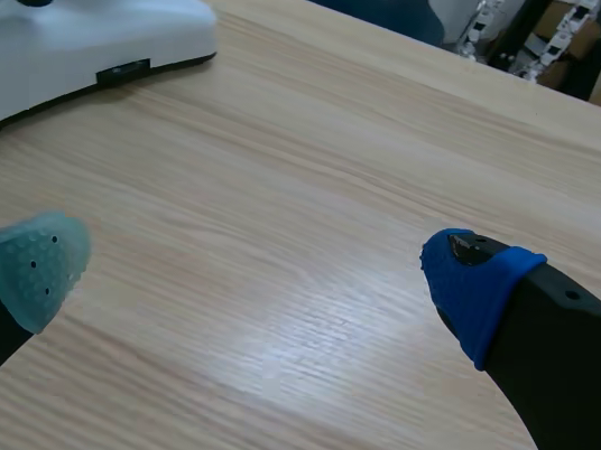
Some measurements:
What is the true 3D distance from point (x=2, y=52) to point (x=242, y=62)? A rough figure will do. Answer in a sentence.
The 3D distance between point (x=2, y=52) and point (x=242, y=62) comes to 18 centimeters.

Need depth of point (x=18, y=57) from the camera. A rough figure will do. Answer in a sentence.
The distance between the lens and point (x=18, y=57) is 26 centimeters.

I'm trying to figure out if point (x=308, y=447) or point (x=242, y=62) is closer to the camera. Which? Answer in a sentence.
In this photo, of point (x=308, y=447) and point (x=242, y=62), the one closer to the camera is point (x=308, y=447).

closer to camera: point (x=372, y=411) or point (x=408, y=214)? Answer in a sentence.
Out of point (x=372, y=411) and point (x=408, y=214), closest to the camera is point (x=372, y=411).

